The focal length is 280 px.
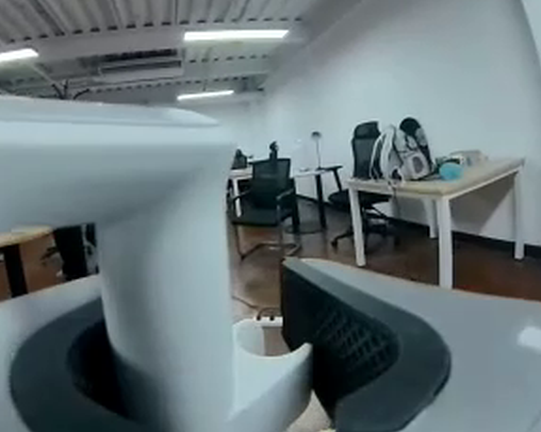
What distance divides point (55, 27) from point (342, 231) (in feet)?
14.80

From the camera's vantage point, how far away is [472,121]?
83.73 inches

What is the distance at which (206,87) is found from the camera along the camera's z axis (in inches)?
179.02

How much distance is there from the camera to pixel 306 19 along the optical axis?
3.64 m

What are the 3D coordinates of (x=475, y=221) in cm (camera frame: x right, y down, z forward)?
(181.1, 14.7, 238.2)

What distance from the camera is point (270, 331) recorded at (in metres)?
1.85

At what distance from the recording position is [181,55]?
3976 millimetres

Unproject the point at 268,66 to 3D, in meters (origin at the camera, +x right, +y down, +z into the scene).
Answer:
(0.027, -2.673, 4.695)

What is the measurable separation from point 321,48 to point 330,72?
0.43m

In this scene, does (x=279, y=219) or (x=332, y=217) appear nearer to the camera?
(x=279, y=219)

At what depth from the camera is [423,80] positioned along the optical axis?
241.4 centimetres

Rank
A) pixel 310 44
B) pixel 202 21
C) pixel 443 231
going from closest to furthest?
pixel 443 231 → pixel 202 21 → pixel 310 44

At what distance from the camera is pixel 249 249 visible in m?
3.33

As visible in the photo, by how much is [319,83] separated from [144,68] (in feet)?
9.37

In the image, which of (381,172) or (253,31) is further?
(253,31)

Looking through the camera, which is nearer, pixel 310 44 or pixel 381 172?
pixel 381 172

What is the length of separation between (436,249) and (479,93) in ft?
4.57

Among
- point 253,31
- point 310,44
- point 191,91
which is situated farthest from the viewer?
point 191,91

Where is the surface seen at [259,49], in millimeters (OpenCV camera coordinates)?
(-128, -2807, 4308)

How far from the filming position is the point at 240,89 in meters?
4.76

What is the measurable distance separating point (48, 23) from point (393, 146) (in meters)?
4.02

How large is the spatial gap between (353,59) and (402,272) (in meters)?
2.52

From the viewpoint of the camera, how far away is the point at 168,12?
276.7 centimetres
